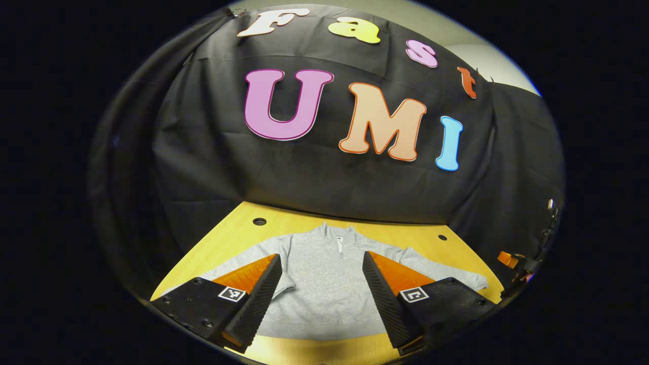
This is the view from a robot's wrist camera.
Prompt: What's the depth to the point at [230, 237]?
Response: Roughly 431 millimetres.

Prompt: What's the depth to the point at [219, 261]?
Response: Roughly 326 millimetres.

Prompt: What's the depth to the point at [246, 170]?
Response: Roughly 597 millimetres.

